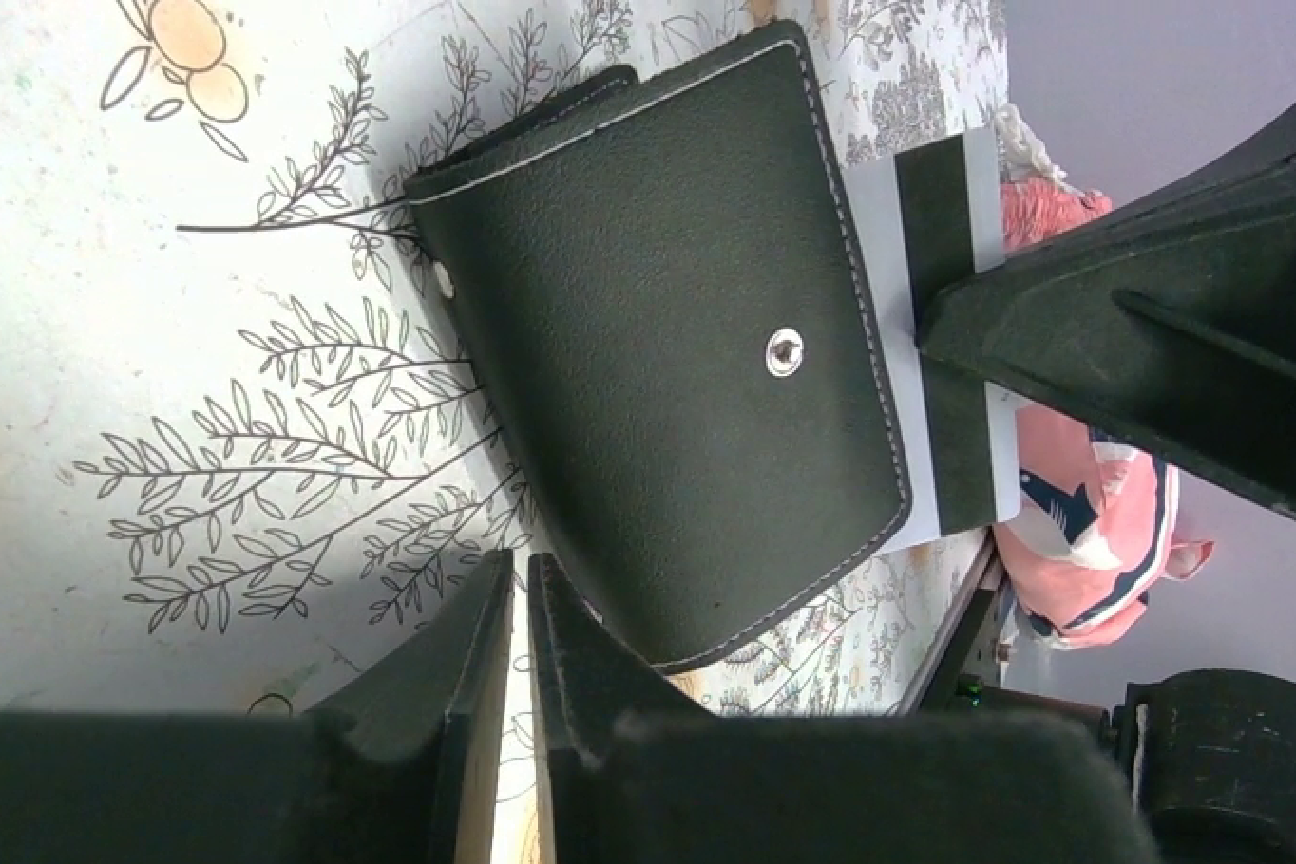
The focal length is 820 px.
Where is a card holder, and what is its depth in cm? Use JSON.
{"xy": [635, 223], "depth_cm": 12.9}
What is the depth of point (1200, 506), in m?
0.55
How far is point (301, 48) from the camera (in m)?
0.12
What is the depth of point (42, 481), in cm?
9.3
